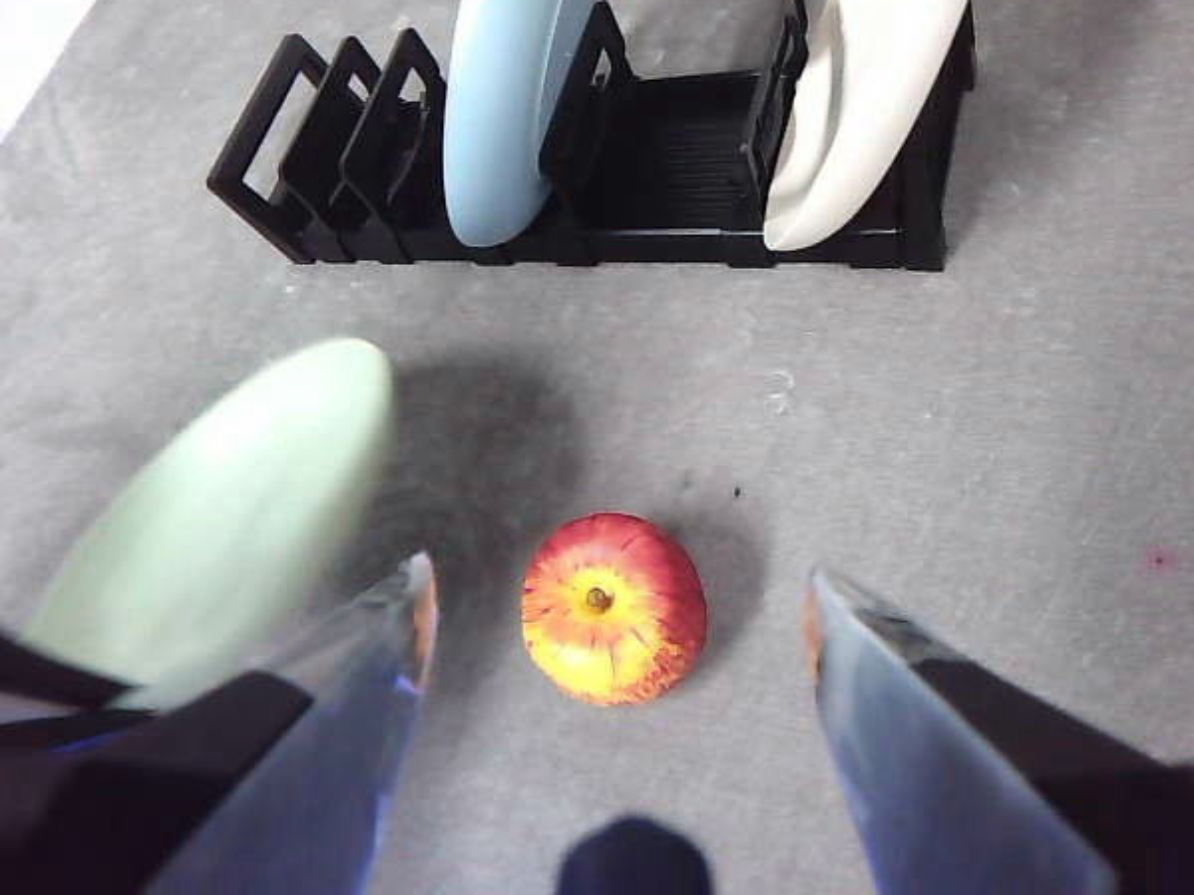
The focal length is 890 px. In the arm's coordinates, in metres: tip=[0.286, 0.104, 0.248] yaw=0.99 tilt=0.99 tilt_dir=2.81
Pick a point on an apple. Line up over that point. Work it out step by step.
Apple: pixel (609, 607)
Going straight down, the gripper lands at: (840, 827)
Offset right in the picture ~ -0.066 m
Offset up in the picture ~ 0.068 m
Picture right, in the arm's axes = (cos(yaw), sin(yaw)) = (cos(0.99), sin(0.99)) = (0.549, 0.836)
Picture up, in the arm's axes = (-sin(yaw), cos(yaw)) = (-0.836, 0.549)
Move = offset right * picture right + offset up * picture up = -0.066 * (0.549, 0.836) + 0.068 * (-0.836, 0.549) = (-0.093, -0.018) m
New position = tip + move = (0.286, 0.104) + (-0.093, -0.018) = (0.193, 0.086) m
Length of the move = sqrt((-0.093)**2 + (-0.018)**2) = 0.095 m
Lined up before moving (within 0.02 m)? 0.095 >= 0.02, so no
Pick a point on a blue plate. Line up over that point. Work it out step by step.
Blue plate: pixel (522, 70)
Going straight down, the gripper lands at: (840, 827)
Offset right in the picture ~ -0.070 m
Offset up in the picture ~ 0.254 m
Picture right, in the arm's axes = (cos(yaw), sin(yaw)) = (cos(0.99), sin(0.99)) = (0.549, 0.836)
Picture up, in the arm's axes = (-sin(yaw), cos(yaw)) = (-0.836, 0.549)
Move = offset right * picture right + offset up * picture up = -0.070 * (0.549, 0.836) + 0.254 * (-0.836, 0.549) = (-0.251, 0.081) m
New position = tip + move = (0.286, 0.104) + (-0.251, 0.081) = (0.035, 0.185) m
Length of the move = sqrt((-0.251)**2 + 0.081**2) = 0.264 m
Lined up before moving (within 0.02 m)? 0.264 >= 0.02, so no
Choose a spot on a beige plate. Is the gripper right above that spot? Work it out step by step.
Beige plate: pixel (868, 70)
Going straight down, the gripper lands at: (840, 827)
Offset right in the picture ~ 0.055 m
Offset up in the picture ~ 0.194 m
Picture right, in the arm's axes = (cos(yaw), sin(yaw)) = (cos(0.99), sin(0.99)) = (0.549, 0.836)
Picture up, in the arm's axes = (-sin(yaw), cos(yaw)) = (-0.836, 0.549)
Move = offset right * picture right + offset up * picture up = 0.055 * (0.549, 0.836) + 0.194 * (-0.836, 0.549) = (-0.132, 0.152) m
New position = tip + move = (0.286, 0.104) + (-0.132, 0.152) = (0.154, 0.256) m
Length of the move = sqrt((-0.132)**2 + 0.152**2) = 0.201 m
Lined up (within 0.02 m)? 0.201 >= 0.02, so no
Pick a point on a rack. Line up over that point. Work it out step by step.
Rack: pixel (645, 162)
Going straight down, the gripper lands at: (840, 827)
Offset right in the picture ~ -0.060 m
Offset up in the picture ~ 0.334 m
Picture right, in the arm's axes = (cos(yaw), sin(yaw)) = (cos(0.99), sin(0.99)) = (0.549, 0.836)
Picture up, in the arm's axes = (-sin(yaw), cos(yaw)) = (-0.836, 0.549)
Move = offset right * picture right + offset up * picture up = -0.060 * (0.549, 0.836) + 0.334 * (-0.836, 0.549) = (-0.312, 0.133) m
New position = tip + move = (0.286, 0.104) + (-0.312, 0.133) = (-0.026, 0.237) m
Length of the move = sqrt((-0.312)**2 + 0.133**2) = 0.339 m
Lined up before moving (within 0.02 m)? 0.339 >= 0.02, so no
